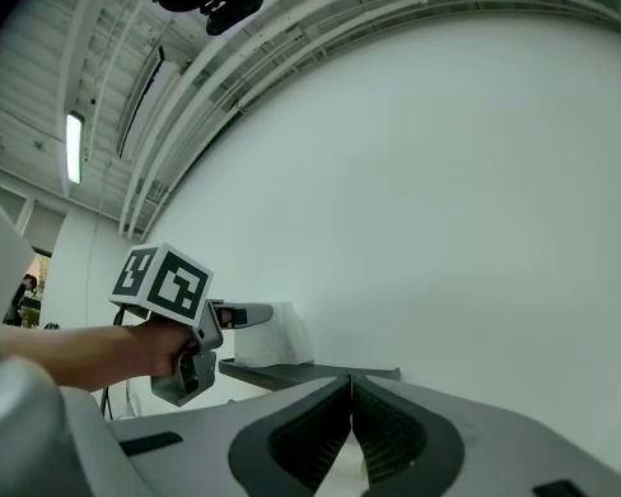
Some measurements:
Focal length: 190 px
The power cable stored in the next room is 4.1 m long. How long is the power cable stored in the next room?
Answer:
The power cable in the next room is 4.1 m long.
Please tell me the depth of the point at pixel column 311, row 371 as seen from the camera. Report lengths in cm. Digits only.
Answer:
24.4
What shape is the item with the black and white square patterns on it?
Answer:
A cube
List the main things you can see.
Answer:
Arm, grippers, marker cube, shelf, whitish object, wall, pipes, ceiling light
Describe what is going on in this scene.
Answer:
A person's arm reaches in from the left, holding a grey hand-held gripper with a marker cube on it near a whitish object on a dark grey wall shelf. Behind it is a large plain pale wall, with pipes and a lit lamp along the ceiling. The jaws of the camera's own gripper are at the bottom of the view.
